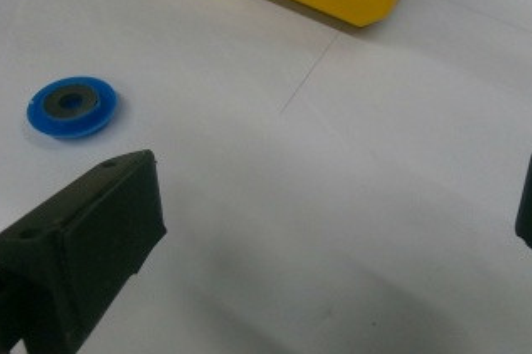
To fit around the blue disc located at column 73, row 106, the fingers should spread 29 mm.
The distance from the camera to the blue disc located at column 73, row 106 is 132 mm.
